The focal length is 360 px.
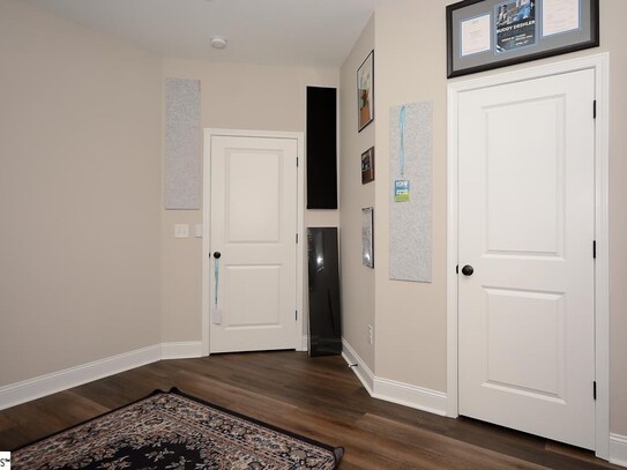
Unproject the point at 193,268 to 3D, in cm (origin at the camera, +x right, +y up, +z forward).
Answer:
(-117, -33, 359)

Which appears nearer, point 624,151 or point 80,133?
point 624,151

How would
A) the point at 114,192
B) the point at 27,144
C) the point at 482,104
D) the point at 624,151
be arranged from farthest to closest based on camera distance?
the point at 114,192 → the point at 27,144 → the point at 482,104 → the point at 624,151

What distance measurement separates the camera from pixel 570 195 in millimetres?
1965

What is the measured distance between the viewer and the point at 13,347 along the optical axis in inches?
102

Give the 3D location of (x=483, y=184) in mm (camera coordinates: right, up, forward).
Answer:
(1056, 316, 2231)

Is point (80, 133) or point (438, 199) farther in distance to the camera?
point (80, 133)

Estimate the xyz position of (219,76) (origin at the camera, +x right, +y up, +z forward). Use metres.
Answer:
(-0.92, 1.57, 3.63)

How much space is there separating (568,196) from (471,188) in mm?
515

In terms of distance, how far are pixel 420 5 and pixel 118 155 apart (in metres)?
2.70

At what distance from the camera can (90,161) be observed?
3044 millimetres

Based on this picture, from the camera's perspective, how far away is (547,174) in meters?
2.04

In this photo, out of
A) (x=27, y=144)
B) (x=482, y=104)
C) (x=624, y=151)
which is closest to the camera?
(x=624, y=151)

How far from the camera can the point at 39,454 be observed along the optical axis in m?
1.95

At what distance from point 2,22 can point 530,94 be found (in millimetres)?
3474

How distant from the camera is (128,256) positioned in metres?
3.32

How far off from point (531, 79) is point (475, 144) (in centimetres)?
46

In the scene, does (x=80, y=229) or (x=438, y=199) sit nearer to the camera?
(x=438, y=199)

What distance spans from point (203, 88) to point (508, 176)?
114 inches

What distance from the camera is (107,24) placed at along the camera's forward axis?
2994mm

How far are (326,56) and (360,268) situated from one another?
2.06 metres

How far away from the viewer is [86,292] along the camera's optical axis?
301 centimetres

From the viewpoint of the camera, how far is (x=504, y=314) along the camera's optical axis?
217cm
